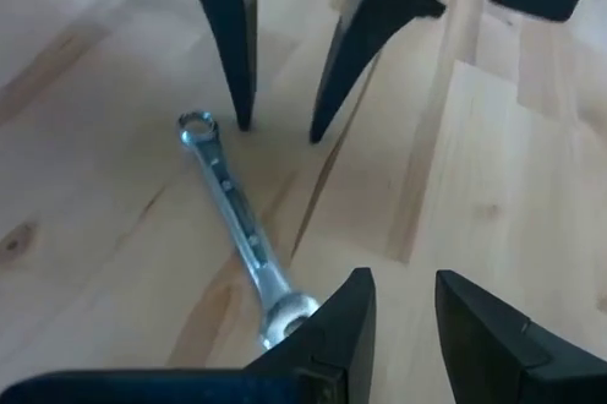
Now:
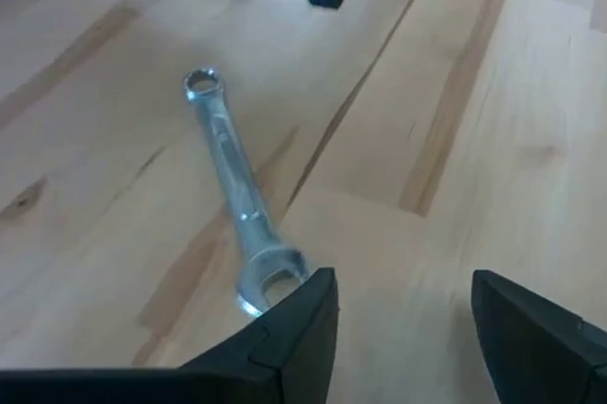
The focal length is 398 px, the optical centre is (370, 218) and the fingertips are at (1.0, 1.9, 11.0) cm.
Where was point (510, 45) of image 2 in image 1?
[460, 115]
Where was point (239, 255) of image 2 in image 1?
[256, 301]
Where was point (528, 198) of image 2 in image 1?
[481, 250]
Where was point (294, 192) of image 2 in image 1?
[297, 240]
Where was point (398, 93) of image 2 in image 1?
[375, 150]
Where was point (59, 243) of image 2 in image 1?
[66, 289]
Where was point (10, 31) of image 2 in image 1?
out of view
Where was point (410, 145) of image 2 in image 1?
[389, 199]
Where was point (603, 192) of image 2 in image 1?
[532, 246]
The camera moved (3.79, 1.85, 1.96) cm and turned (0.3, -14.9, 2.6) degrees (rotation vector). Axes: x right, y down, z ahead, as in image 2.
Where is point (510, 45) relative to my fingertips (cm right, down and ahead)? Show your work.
Same point in image 1: (460, 115)
Lens distortion: small
Corrected for the turn = (460, 115) rotated by (-0.3, 14.9, -2.6) degrees = (573, 100)
Parallax in x = 573 - 510 = 63 px
Pixels from centre = 573 - 370 = 203 px
Depth = (focal length * move right - pixels from centre * move ahead) / parallax = (398 * 3.79 - 203 * 1.96) / 63 = (1508.42 - 397.88) / 63 = 1110.54 / 63 = 17.6 cm
Right of the camera = (x - centre x) * depth / focal length = (510 - 370) * 17.6 / 398 = 6.2 cm
Down from the camera = (y - centre y) * depth / focal length = (45 - 218) * 17.6 / 398 = -7.7 cm
Offset = (right, down, depth) - fingertips = (6.2, -7.7, 17.6) - (1.0, 1.9, 11.0) = (5.2, -9.6, 6.6) cm
Between the fingers? no
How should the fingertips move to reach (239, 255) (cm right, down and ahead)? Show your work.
Same point in image 1: (256, 301)
Lens distortion: small
Corrected for the turn = (256, 301) rotated by (-0.3, 14.9, -2.6) degrees = (366, 303)
Parallax in x = 366 - 239 = 127 px
Pixels from centre = 366 - 370 = -4 px
Depth = (focal length * move right - pixels from centre * move ahead) / parallax = (398 * 3.79 - (-4) * 1.96) / 127 = (1508.42 - (-7.84)) / 127 = 1516.26 / 127 = 11.9 cm
Right of the camera = (x - centre x) * depth / focal length = (239 - 370) * 11.9 / 398 = -3.9 cm
Down from the camera = (y - centre y) * depth / focal length = (255 - 218) * 11.9 / 398 = 1.1 cm
Offset = (right, down, depth) - fingertips = (-3.9, 1.1, 11.9) - (1.0, 1.9, 11.0) = (-4.9, -0.8, 0.9) cm
Between the fingers? maybe
